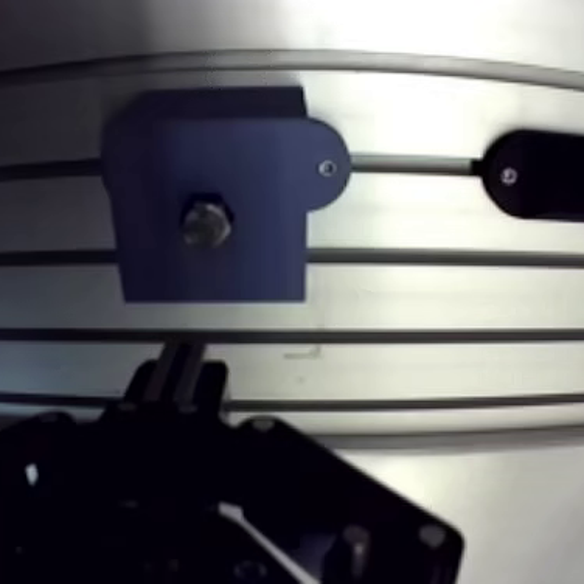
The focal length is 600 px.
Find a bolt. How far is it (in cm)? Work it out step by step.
Location: (207, 216)
Edges: (180, 224), (230, 224)
Apparent span = 230 - 180 = 50 px
True span ≈ 1.8 cm
Distance from the camera = focal length * true span / apparent span = 600 * 1.8 / 50 = 21.6 cm
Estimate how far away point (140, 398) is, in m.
0.146
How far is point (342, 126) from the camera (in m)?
0.271
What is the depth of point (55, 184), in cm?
28.4
